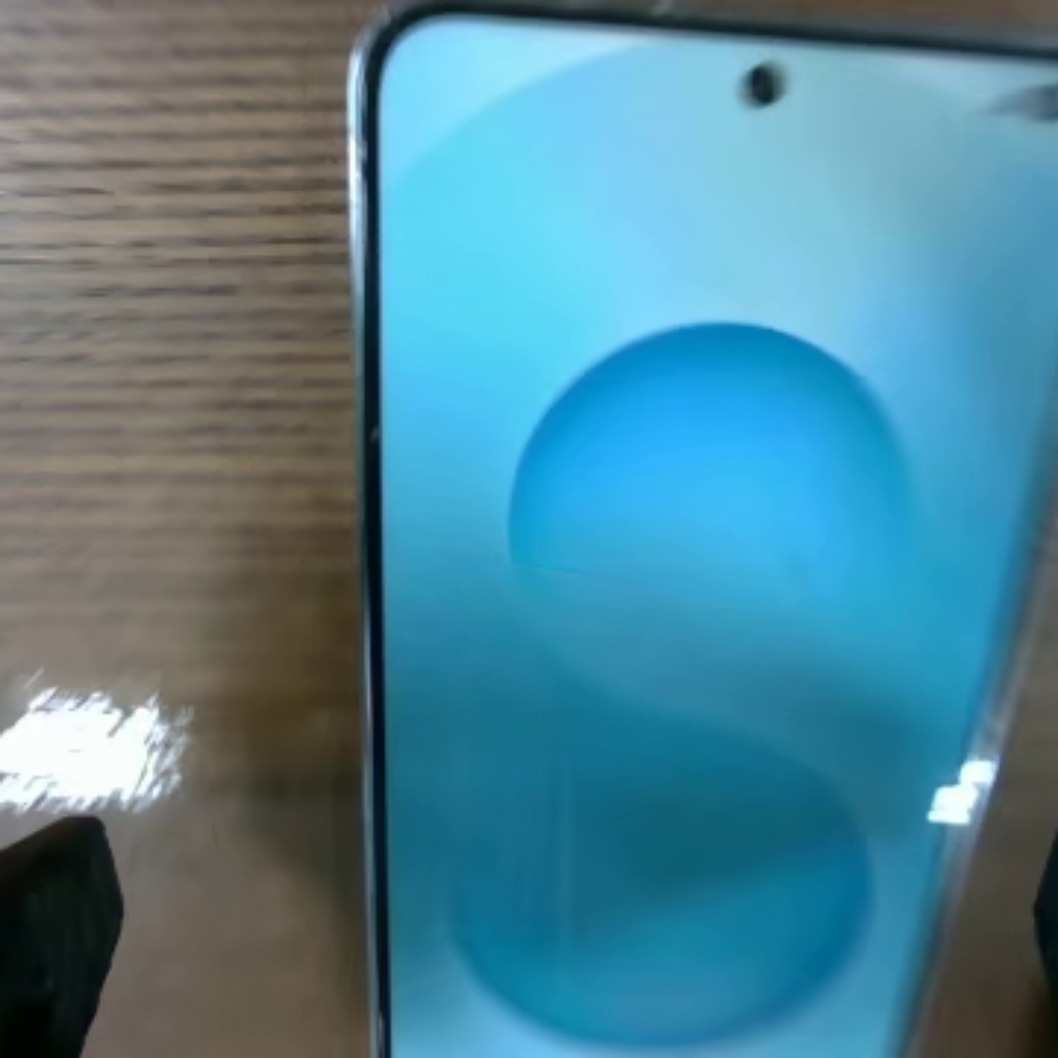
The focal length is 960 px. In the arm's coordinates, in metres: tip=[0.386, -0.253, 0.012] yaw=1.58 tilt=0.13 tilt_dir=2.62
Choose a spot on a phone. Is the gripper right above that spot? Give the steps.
Phone: at (739, 236)
Where the gripper would land: (571, 791)
Error right in the image ≈ 0.016 m
Error up in the image ≈ 0.060 m
Image right, in the arm's axes = (cos(yaw), sin(yaw)) = (cos(1.58), sin(1.58)) = (-0.009, 1.000)
Image up, in the arm's axes = (-sin(yaw), cos(yaw)) = (-1.000, -0.009)
Move = error right × image right + error up × image up = 0.016 × (-0.009, 1.000) + 0.060 × (-1.000, -0.009) = (-0.060, 0.015) m
New position = tip + move = (0.386, -0.253) + (-0.060, 0.015) = (0.326, -0.238) m
Length of the move = √((-0.060)² + 0.015²) = 0.062 m
Lined up (within 0.02 m)? 0.062 ≥ 0.02, so no
